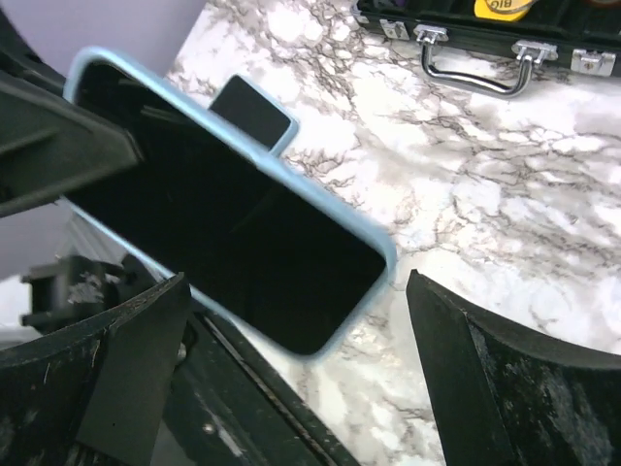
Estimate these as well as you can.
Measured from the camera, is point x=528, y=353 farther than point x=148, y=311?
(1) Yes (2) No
2
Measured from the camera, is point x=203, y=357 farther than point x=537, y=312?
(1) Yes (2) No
1
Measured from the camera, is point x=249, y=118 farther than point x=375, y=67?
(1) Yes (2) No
1
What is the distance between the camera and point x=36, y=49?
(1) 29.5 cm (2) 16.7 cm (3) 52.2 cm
3
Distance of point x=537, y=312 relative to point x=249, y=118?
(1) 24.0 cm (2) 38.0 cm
2
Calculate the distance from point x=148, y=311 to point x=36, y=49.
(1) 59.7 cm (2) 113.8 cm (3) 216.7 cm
1
